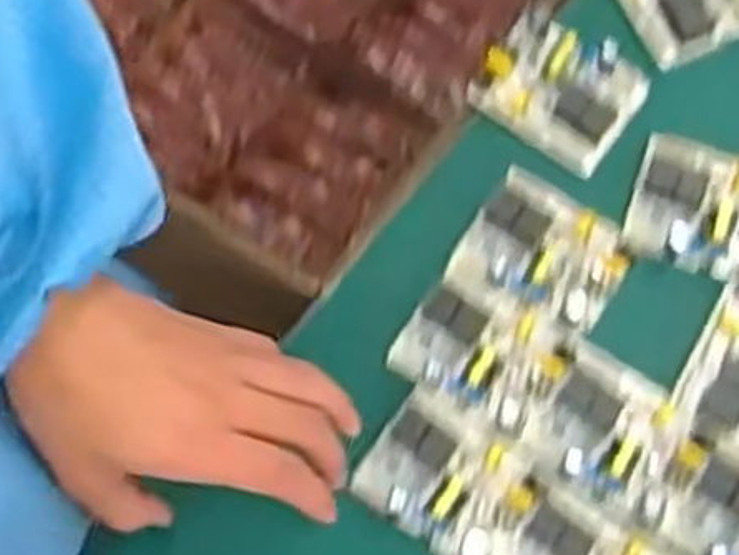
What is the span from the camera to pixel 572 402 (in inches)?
24.17

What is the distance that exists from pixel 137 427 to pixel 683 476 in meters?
0.275

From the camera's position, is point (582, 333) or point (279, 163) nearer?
point (582, 333)

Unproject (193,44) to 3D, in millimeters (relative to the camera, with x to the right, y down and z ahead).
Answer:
(-137, -182, 951)

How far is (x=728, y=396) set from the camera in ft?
2.004

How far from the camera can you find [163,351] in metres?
0.500

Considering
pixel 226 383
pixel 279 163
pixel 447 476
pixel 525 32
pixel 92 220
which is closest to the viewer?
pixel 92 220

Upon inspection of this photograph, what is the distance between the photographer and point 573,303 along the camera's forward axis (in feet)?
2.013

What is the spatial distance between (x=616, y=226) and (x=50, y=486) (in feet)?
1.041

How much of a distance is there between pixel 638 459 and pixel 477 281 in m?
0.123

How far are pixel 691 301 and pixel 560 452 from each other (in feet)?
0.396

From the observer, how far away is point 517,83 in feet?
2.213

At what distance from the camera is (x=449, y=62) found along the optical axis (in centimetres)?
95.8

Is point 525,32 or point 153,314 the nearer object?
point 153,314

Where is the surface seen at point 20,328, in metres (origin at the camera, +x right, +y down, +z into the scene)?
(-0.124, 0.018, 0.436)

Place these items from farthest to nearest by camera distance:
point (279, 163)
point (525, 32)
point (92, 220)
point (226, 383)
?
point (279, 163)
point (525, 32)
point (226, 383)
point (92, 220)

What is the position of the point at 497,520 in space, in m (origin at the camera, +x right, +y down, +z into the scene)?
(0.062, 0.118, 0.588)

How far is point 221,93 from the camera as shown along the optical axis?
3.096 feet

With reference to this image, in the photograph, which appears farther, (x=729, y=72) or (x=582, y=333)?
(x=729, y=72)

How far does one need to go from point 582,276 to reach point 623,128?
0.095m

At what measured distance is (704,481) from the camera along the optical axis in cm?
60.1

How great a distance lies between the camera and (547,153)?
0.666 metres

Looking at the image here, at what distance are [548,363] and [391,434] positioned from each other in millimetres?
88
